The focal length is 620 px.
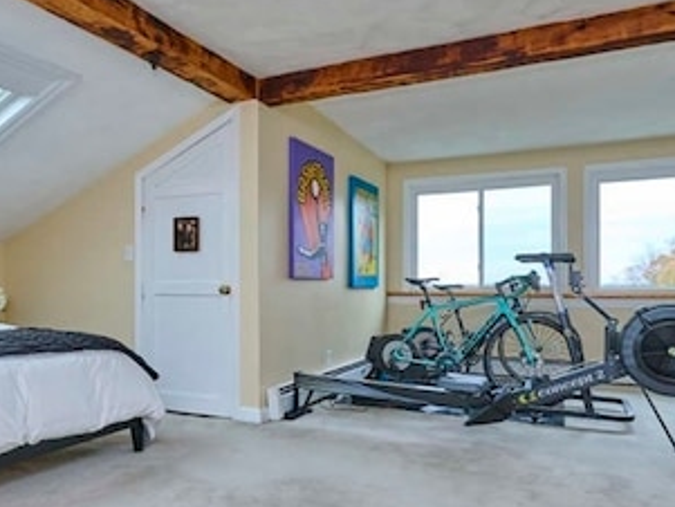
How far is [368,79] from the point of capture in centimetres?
419

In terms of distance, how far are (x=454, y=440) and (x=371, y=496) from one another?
47.8 inches

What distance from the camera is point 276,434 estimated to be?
402 centimetres

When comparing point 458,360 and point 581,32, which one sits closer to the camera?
point 581,32

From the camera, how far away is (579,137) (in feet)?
19.7

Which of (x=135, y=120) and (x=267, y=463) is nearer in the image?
(x=267, y=463)

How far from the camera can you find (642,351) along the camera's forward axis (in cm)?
343

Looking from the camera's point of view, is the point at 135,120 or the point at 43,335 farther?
the point at 135,120

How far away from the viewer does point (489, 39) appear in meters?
3.88

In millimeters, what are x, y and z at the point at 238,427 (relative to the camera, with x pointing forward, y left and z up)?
(4185, 688, -1191)

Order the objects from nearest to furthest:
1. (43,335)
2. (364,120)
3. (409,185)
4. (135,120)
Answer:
(43,335) → (135,120) → (364,120) → (409,185)

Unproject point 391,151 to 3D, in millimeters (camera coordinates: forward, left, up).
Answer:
(6464, -515, 1028)

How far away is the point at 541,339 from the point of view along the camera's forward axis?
17.0ft

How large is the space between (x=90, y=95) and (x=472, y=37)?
2.44 meters

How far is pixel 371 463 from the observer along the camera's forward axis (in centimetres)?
342

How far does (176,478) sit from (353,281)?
3.17 m

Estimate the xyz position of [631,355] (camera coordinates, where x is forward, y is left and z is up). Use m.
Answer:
(3.43, -1.52, -0.54)

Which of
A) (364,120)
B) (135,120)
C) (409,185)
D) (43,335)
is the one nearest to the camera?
(43,335)

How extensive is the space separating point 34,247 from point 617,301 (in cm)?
539

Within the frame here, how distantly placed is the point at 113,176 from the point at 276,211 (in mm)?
1455

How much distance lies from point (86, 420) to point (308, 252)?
2403 mm

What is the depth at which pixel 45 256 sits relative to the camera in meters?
5.23

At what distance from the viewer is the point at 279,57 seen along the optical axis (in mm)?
4114
